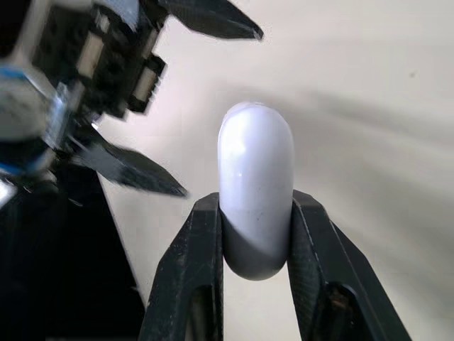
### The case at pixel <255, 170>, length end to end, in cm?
4.9 cm

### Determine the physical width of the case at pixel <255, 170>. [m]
0.020 m

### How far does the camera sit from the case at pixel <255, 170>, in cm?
7.1 cm

